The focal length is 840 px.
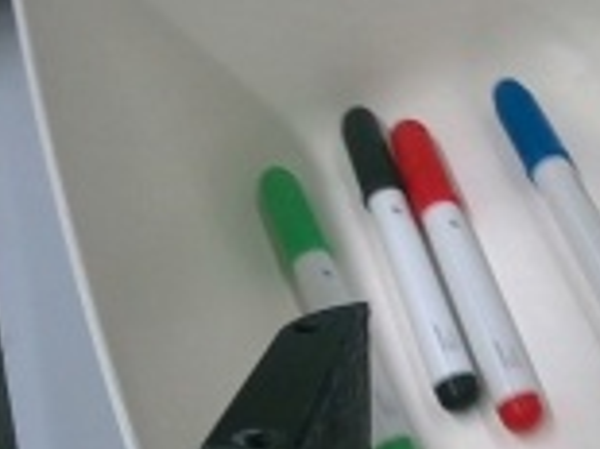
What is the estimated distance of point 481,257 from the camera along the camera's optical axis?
0.291 m

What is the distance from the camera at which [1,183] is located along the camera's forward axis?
0.406m

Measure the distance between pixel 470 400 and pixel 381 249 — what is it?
0.072 meters

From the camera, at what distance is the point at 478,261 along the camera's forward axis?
0.288 metres

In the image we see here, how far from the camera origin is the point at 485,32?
0.336m

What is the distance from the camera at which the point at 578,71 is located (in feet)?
1.086

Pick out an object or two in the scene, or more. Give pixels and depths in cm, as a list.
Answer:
- blue marker [582, 253]: 28.2 cm
- black marker [404, 257]: 29.6 cm
- red marker [462, 272]: 28.6 cm
- green marker [315, 269]: 30.7 cm

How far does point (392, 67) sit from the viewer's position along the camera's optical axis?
1.117 feet

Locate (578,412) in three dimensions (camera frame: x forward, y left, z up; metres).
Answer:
(0.262, -0.091, -0.062)

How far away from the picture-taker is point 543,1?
1.068 ft

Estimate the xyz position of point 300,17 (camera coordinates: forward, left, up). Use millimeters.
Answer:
(315, -2, 73)

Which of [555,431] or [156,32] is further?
[156,32]

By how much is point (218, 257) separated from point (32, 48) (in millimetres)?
89

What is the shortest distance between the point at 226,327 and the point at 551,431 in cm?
11.0

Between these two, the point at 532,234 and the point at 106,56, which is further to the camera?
the point at 532,234

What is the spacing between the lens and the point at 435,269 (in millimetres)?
299

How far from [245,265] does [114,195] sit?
3.76 inches

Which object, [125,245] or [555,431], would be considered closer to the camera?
[125,245]
